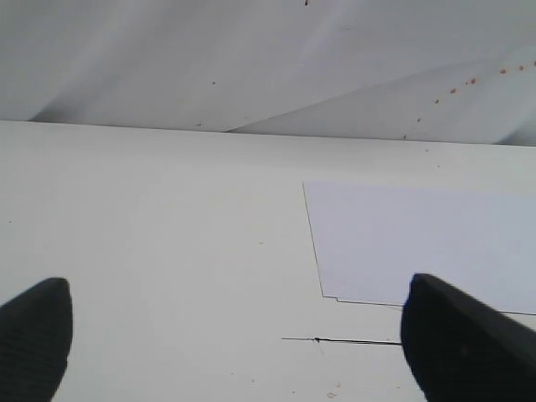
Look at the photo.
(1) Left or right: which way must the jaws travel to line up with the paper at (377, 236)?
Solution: Looks like right.
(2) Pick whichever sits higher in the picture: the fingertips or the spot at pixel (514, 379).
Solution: The fingertips are higher in the picture.
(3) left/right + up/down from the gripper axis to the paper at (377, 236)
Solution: It's 5.9 in to the right and 5.2 in down in the gripper's frame.
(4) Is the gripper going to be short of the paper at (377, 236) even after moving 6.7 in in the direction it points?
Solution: Yes
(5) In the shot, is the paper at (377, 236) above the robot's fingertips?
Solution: Yes.
